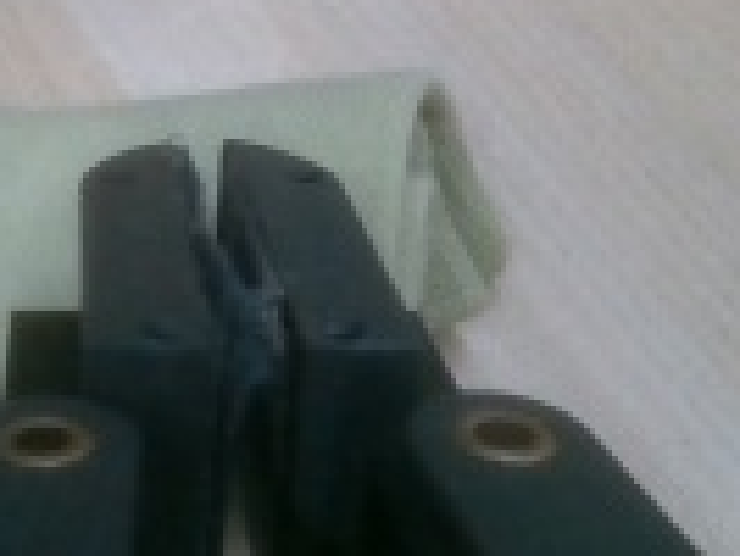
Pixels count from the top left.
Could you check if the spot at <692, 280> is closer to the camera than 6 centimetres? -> no
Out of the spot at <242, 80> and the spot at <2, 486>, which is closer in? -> the spot at <2, 486>
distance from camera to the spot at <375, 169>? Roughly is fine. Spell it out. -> ten centimetres
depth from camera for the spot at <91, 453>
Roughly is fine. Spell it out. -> seven centimetres
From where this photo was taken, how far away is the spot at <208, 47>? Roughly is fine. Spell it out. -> sixteen centimetres
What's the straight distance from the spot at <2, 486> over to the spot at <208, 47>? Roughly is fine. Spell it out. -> ten centimetres
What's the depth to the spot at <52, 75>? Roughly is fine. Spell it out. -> fifteen centimetres
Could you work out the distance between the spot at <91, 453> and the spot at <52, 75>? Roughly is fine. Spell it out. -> ten centimetres
